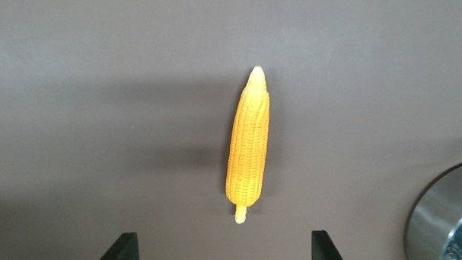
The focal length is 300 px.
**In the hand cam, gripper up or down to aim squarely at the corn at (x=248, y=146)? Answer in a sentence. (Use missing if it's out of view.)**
The gripper, to aim squarely at the corn at (x=248, y=146), must move in the image up.

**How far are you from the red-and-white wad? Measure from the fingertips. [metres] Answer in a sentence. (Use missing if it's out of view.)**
missing

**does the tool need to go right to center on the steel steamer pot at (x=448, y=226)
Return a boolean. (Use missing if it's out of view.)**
true

